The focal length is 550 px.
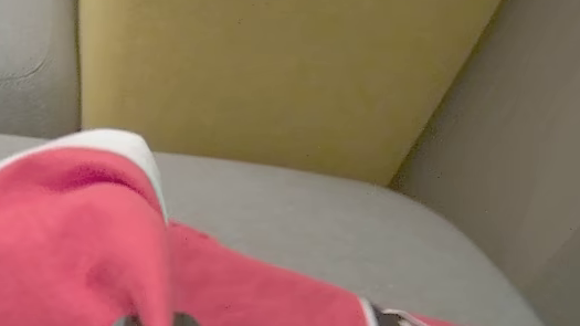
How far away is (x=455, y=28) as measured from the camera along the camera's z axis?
18.35 inches

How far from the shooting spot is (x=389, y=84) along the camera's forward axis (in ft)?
1.560

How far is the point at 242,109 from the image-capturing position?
0.459 metres

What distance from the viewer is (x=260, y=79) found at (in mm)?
448

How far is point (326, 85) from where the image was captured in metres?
0.462

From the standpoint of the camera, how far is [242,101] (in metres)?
0.455

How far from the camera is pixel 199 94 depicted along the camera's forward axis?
44.7 centimetres

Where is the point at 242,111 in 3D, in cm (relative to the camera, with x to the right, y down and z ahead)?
(-3.8, -4.1, 45.9)

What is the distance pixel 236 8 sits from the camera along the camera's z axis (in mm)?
420

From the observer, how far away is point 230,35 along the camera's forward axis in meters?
0.429
